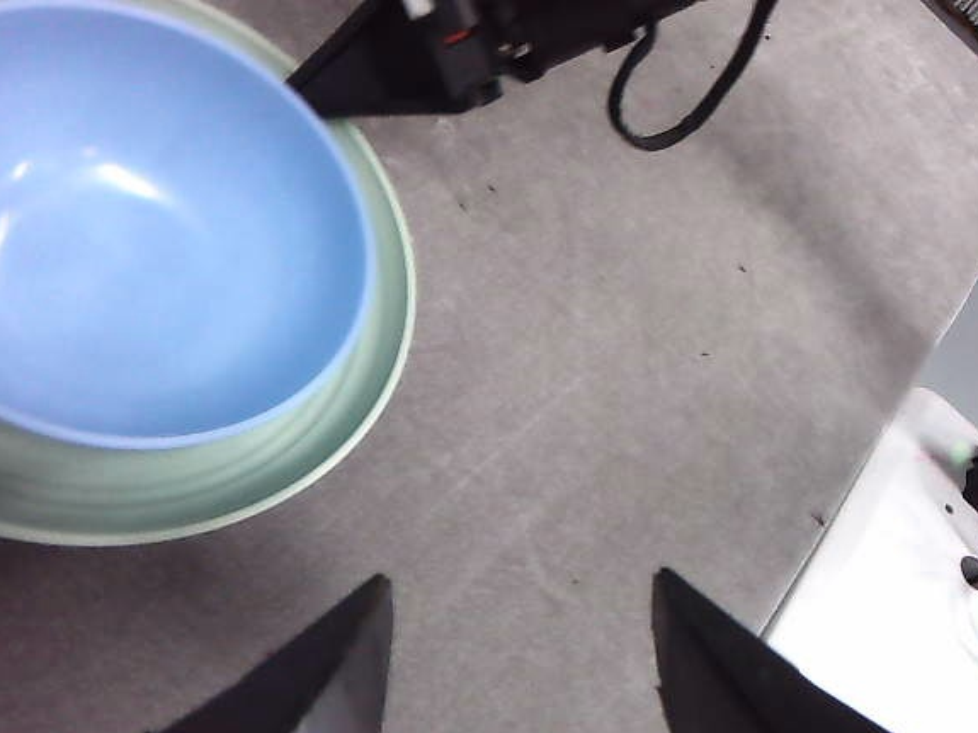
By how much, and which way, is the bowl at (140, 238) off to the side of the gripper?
Left by 13.8 cm.
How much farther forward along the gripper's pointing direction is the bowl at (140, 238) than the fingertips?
17.5 cm.
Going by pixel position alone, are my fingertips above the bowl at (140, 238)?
No.
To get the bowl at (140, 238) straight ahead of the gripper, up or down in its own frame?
Up.
